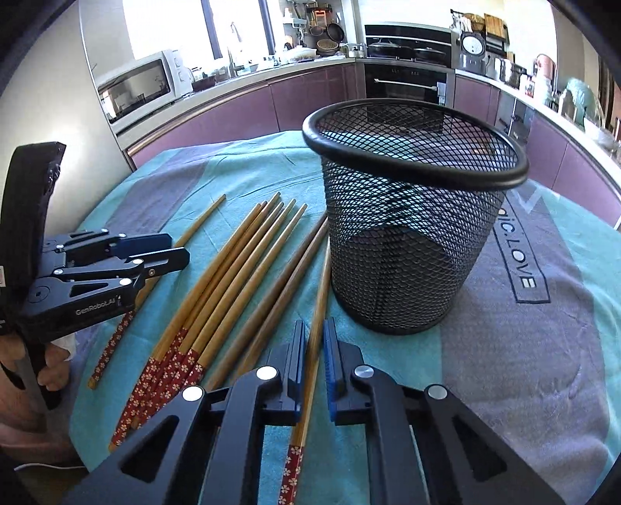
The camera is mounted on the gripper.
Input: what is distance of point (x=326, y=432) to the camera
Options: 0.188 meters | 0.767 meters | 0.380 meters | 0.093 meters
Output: 0.093 meters
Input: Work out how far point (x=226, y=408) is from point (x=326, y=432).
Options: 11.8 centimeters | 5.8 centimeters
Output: 5.8 centimeters
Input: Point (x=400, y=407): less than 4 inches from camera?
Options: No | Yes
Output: Yes
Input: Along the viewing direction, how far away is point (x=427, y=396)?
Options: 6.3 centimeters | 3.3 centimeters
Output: 6.3 centimeters
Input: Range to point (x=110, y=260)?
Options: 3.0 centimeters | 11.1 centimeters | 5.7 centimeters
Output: 11.1 centimeters
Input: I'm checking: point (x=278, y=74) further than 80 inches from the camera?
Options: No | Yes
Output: No
